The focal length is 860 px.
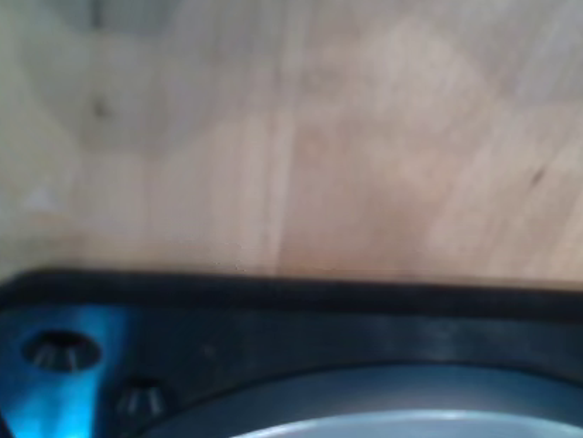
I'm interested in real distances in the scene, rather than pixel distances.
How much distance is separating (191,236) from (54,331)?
2.6 cm

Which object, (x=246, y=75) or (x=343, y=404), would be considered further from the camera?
(x=343, y=404)

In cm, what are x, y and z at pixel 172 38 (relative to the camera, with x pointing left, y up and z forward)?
(1.4, 2.1, 10.0)

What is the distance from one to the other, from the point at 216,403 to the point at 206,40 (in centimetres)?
6.5

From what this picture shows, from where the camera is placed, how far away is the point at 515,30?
0.099m

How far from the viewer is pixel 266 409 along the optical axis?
0.136 metres

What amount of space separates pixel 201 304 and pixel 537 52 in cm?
6.1

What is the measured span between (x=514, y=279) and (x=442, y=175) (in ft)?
0.090

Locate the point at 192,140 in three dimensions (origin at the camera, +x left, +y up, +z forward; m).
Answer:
(0.013, 0.010, 0.111)

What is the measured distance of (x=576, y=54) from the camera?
0.335 ft

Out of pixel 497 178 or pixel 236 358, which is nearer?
pixel 497 178

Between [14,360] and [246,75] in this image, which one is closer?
[246,75]

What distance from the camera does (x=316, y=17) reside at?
0.321ft

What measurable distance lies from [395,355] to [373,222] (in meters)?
0.026

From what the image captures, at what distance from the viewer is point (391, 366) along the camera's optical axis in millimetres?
137

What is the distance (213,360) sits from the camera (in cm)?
13.9

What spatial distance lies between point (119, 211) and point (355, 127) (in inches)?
1.40

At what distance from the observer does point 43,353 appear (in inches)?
5.36

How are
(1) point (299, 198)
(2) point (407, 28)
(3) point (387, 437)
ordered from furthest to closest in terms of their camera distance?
1. (3) point (387, 437)
2. (1) point (299, 198)
3. (2) point (407, 28)

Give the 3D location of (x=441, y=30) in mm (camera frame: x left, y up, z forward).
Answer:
(-18, 22, 99)

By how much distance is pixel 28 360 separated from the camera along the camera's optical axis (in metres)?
0.138

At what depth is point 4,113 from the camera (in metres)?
0.108

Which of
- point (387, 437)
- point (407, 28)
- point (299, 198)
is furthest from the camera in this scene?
point (387, 437)
